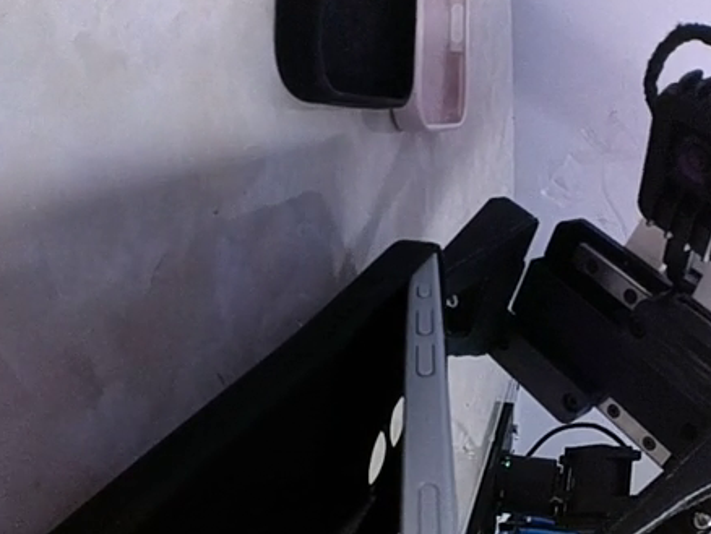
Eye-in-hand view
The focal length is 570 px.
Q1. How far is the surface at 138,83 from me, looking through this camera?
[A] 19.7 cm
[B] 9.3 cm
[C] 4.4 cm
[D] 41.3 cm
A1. B

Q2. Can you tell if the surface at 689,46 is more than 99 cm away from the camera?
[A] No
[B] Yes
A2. A

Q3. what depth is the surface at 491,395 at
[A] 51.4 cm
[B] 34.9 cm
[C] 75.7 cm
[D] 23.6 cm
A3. A

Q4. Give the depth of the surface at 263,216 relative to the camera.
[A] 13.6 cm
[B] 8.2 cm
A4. A

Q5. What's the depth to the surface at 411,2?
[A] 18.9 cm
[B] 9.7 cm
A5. A

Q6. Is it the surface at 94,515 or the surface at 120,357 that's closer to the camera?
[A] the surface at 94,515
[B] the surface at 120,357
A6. A

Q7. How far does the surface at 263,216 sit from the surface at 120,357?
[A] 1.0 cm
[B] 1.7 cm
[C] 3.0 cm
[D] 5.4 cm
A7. D

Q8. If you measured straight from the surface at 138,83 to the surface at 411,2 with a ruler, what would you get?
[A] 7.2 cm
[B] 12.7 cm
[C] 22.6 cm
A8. B

